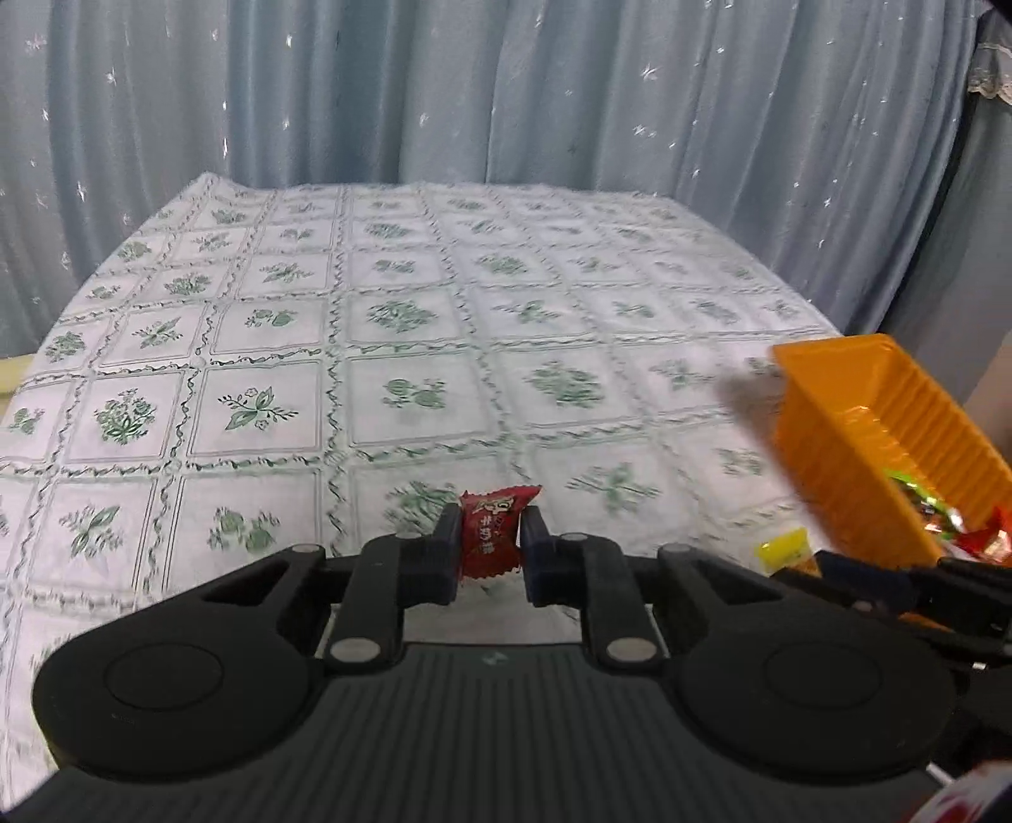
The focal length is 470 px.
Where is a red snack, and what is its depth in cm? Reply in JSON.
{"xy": [490, 552], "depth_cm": 14.2}
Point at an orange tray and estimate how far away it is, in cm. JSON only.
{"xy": [862, 413], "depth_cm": 34.1}
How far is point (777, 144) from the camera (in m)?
0.721
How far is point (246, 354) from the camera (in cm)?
29.5
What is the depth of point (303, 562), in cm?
8.6
